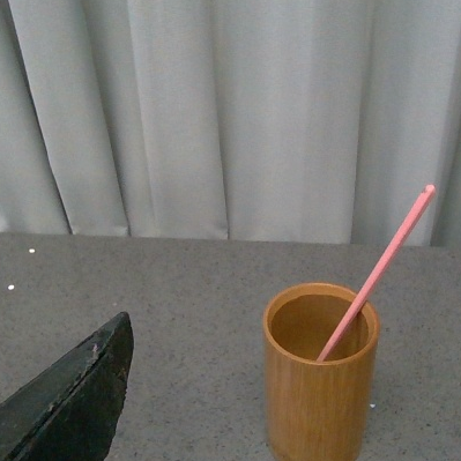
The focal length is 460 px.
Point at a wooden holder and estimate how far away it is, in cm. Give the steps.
Position in the image: (315, 400)
Endpoints: (266, 380), (370, 380)
Apparent span = 370 - 266 = 104 px
Actual span ≈ 7.0 cm
Distance from the camera = focal length * actual span / apparent span = 460 * 7.0 / 104 = 31.0 cm
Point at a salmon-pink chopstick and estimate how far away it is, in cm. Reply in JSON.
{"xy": [424, 199], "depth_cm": 30.0}
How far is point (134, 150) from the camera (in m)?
0.588
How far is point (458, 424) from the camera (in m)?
0.388
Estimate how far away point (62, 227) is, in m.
0.639
